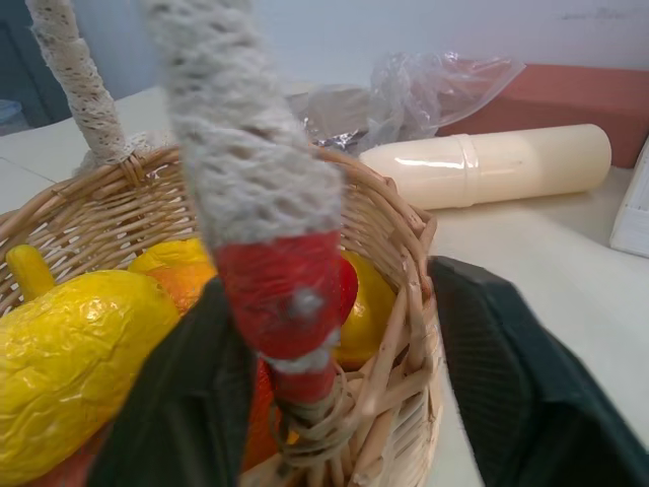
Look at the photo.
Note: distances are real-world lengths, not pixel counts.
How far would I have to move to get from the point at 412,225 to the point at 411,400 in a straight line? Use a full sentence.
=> The vector from the point at 412,225 to the point at 411,400 has a length of 75 millimetres.
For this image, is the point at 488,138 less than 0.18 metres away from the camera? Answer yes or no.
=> No
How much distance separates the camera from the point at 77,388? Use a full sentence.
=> Along the camera's viewing axis, the point at 77,388 is 124 millimetres out.
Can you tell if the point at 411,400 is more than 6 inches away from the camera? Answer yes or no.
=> No
